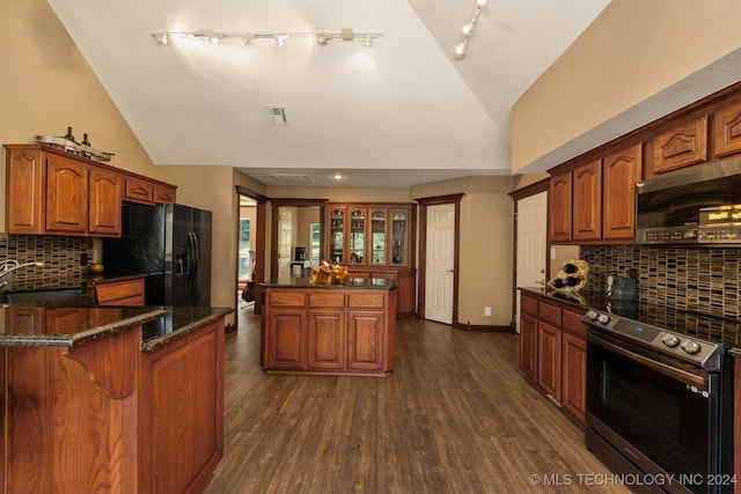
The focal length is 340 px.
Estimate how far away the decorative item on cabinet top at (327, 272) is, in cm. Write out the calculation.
Opposite edges: (311, 271), (347, 275)
True size ≈ 38.9 cm
Size in pixels = sqrt((347 - 311)^2 + (275 - 271)^2) = 36 px
Distance = focal length * true size / size in pixels = 340 * 38.9 / 36 = 367.4 cm
